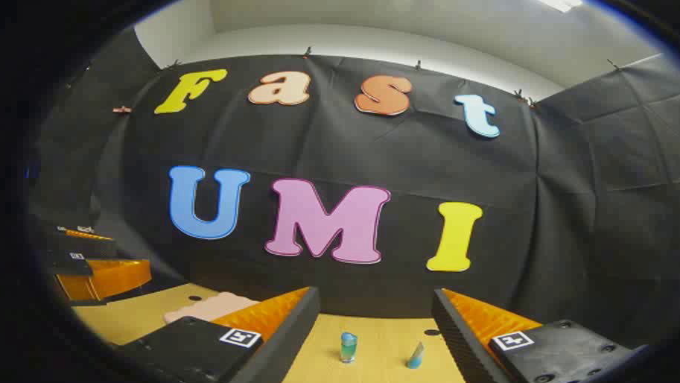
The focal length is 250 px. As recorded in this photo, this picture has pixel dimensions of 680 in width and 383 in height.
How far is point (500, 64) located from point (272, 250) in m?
2.528

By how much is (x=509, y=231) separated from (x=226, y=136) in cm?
116.5

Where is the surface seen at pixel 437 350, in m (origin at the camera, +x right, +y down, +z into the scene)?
(0.284, 0.570, 0.536)

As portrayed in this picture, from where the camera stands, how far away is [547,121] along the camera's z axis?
0.819 meters

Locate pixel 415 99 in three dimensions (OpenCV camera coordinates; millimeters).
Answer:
(284, -414, 828)

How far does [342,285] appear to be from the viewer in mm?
725

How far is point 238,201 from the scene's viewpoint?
2.458ft

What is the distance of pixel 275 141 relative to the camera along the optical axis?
78.8 cm

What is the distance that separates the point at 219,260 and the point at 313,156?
533mm

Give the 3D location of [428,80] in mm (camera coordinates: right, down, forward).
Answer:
(357, -544, 857)

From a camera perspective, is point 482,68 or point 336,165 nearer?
point 336,165

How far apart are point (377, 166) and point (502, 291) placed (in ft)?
2.518

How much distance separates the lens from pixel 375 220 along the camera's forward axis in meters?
0.745

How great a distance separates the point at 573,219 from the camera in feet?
1.997

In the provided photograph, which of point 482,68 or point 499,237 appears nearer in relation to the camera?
point 499,237

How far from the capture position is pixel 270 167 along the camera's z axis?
77.3cm

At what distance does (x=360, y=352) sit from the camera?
0.534 m

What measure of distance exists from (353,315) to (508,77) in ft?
7.968

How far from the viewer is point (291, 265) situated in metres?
0.727

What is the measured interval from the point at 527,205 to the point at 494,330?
3.258 ft

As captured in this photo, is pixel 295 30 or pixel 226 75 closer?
pixel 226 75
